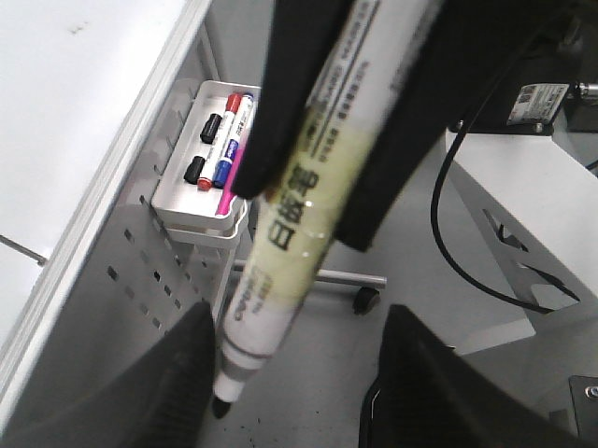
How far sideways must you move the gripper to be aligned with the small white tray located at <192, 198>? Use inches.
I'd say 4.5in left.
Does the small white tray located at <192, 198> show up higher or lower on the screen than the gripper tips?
The small white tray located at <192, 198> is higher in the image.
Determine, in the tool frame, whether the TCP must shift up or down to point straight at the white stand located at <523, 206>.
The gripper should go down.
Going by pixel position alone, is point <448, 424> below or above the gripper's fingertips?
In the photo, point <448, 424> is below the gripper's fingertips.
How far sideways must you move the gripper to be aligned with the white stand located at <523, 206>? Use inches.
I'd say 8.6in right.
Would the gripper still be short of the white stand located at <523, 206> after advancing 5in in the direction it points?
yes
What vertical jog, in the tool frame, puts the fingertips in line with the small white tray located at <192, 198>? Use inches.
Move 3.9in down.
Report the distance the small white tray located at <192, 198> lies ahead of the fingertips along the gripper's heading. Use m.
Around 0.386m forward.
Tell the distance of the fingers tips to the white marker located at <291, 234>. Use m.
0.033m away.
